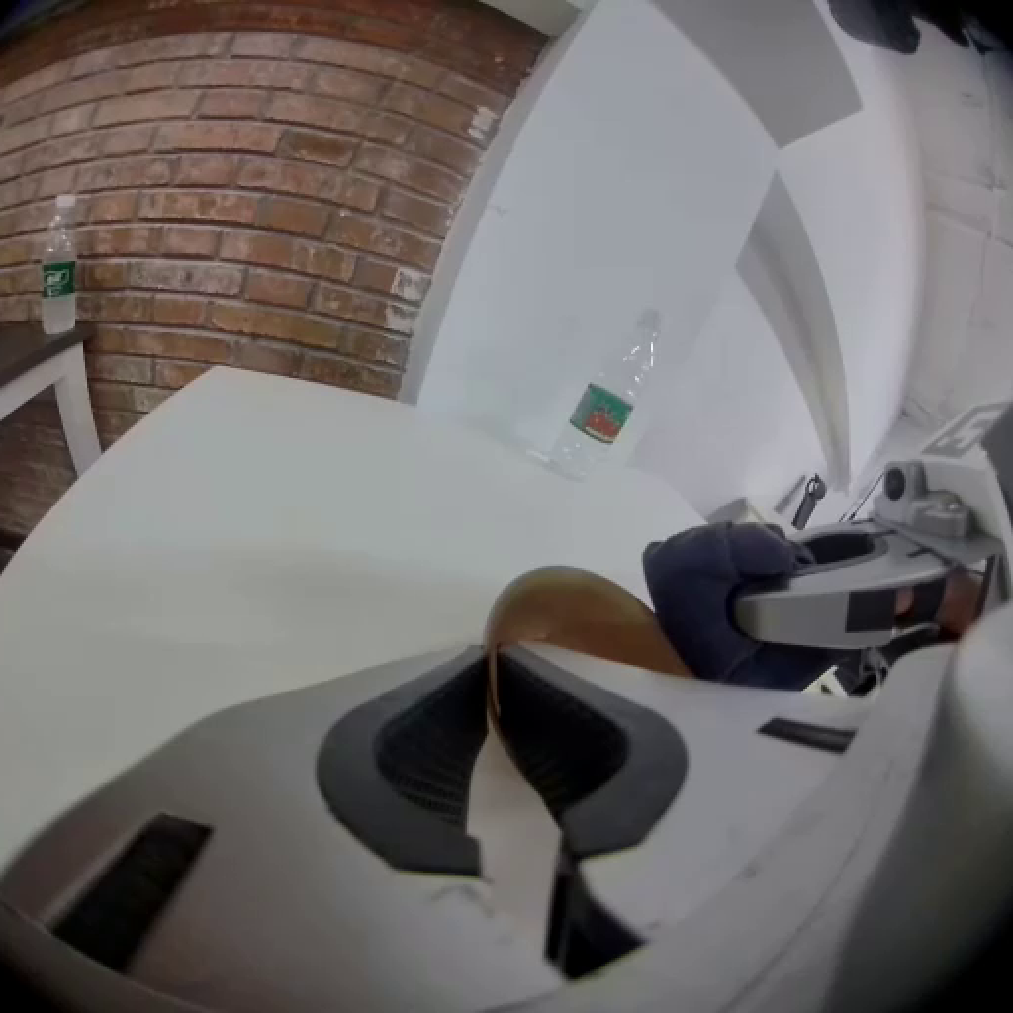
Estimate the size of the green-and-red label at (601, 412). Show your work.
Real span: about 5.6 cm
Edges: (589, 436), (612, 394)
Span in the image = sqrt((612 - 589)^2 + (436 - 394)^2) = 48 px
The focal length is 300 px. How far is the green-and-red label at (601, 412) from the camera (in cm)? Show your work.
Distance from the camera = focal length * real span / span in the image = 300 * 5.6 / 48 = 35.0 cm
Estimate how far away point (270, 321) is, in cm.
38.5
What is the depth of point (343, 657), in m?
0.119
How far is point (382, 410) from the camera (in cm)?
32.7
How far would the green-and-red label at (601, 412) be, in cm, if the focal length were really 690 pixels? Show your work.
Distance from the camera = focal length * real span / span in the image = 690 * 5.6 / 48 = 80.5 cm
